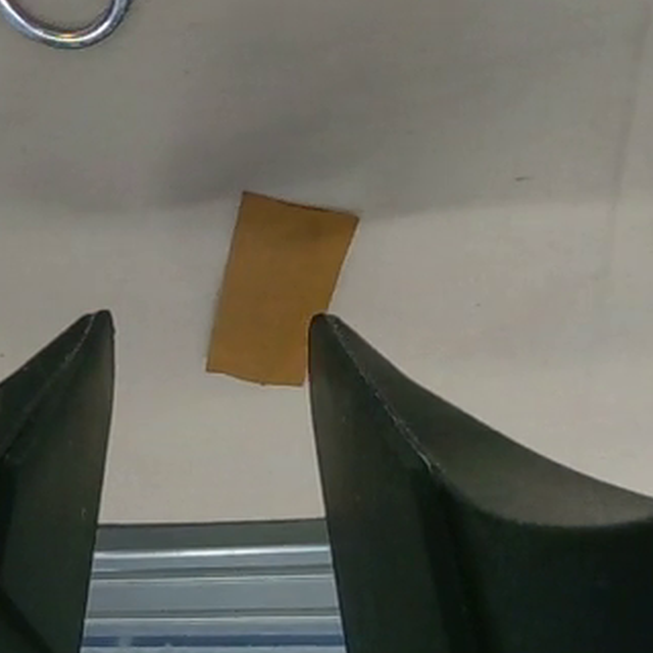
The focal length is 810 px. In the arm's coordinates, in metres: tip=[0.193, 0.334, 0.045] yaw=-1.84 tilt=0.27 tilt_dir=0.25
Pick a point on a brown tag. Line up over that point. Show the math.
Brown tag: pixel (280, 288)
Spot straight below the gripper: (232, 232)
Gap right in the image ≈ 0.011 m
Gap up in the image ≈ -0.016 m
Image right, in the arm's axes = (cos(yaw), sin(yaw)) = (cos(-1.84), sin(-1.84)) = (-0.266, -0.964)
Image up, in the arm's axes = (-sin(yaw), cos(yaw)) = (0.964, -0.266)
Move = gap right × image right + gap up × image up = 0.011 × (-0.266, -0.964) + (-0.016) × (0.964, -0.266) = (-0.018, -0.006) m
Goal = tip + move = (0.193, 0.334) + (-0.018, -0.006) = (0.175, 0.328) m
Length of the move = √((-0.018)² + (-0.006)²) = 0.019 m
Already lined up (within 0.02 m)? 0.019 < 0.02, so yes
